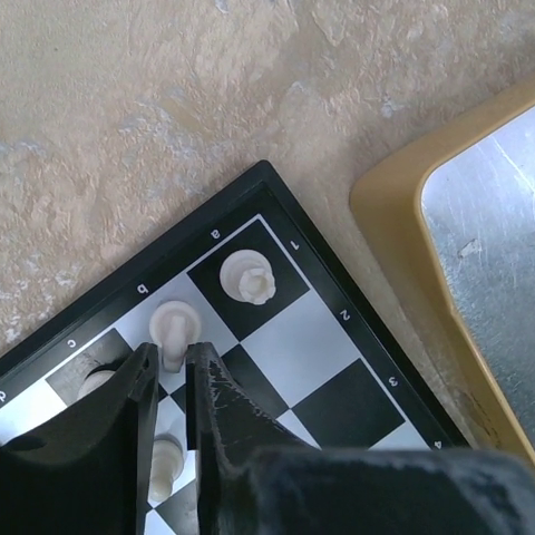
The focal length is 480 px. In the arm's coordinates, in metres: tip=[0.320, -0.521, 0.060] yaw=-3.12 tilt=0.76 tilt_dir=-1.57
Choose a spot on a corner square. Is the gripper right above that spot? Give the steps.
Corner square: pixel (244, 317)
Where the gripper would land: (180, 341)
Offset right in the picture ≈ 0.022 m
Offset up in the picture ≈ 0.008 m
Picture right, in the arm's axes = (cos(yaw), sin(yaw)) = (cos(-3.12), sin(-3.12)) = (-1.000, -0.022)
Picture up, in the arm's axes = (-sin(yaw), cos(yaw)) = (0.022, -1.000)
Move = offset right × picture right + offset up × picture up = 0.022 × (-1.000, -0.022) + 0.008 × (0.022, -1.000) = (-0.022, -0.008) m
Target = tip + move = (0.320, -0.521) + (-0.022, -0.008) = (0.298, -0.529) m
Distance to move = √((-0.022)² + (-0.008)²) = 0.023 m
Lined up (within 0.02 m)? 0.023 ≥ 0.02, so no
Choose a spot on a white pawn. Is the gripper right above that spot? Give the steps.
White pawn: pixel (247, 281)
Where the gripper would land: (180, 341)
Offset right in the picture ≈ 0.022 m
Offset up in the picture ≈ 0.022 m
Picture right, in the arm's axes = (cos(yaw), sin(yaw)) = (cos(-3.12), sin(-3.12)) = (-1.000, -0.022)
Picture up, in the arm's axes = (-sin(yaw), cos(yaw)) = (0.022, -1.000)
Move = offset right × picture right + offset up × picture up = 0.022 × (-1.000, -0.022) + 0.022 × (0.022, -1.000) = (-0.022, -0.022) m
Target = tip + move = (0.320, -0.521) + (-0.022, -0.022) = (0.298, -0.543) m
Distance to move = √((-0.022)² + (-0.022)²) = 0.031 m
Lined up (within 0.02 m)? 0.031 ≥ 0.02, so no
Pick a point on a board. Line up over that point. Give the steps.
Board: pixel (317, 361)
Where the gripper would land: (180, 341)
Offset right in the picture ≈ 0.050 m
Offset up in the picture ≈ -0.009 m
Picture right, in the arm's axes = (cos(yaw), sin(yaw)) = (cos(-3.12), sin(-3.12)) = (-1.000, -0.022)
Picture up, in the arm's axes = (-sin(yaw), cos(yaw)) = (0.022, -1.000)
Move = offset right × picture right + offset up × picture up = 0.050 × (-1.000, -0.022) + (-0.009) × (0.022, -1.000) = (-0.050, 0.008) m
Target = tip + move = (0.320, -0.521) + (-0.050, 0.008) = (0.270, -0.513) m
Distance to move = √((-0.050)² + 0.008²) = 0.051 m
Lined up already (within 0.02 m)? 0.051 ≥ 0.02, so no
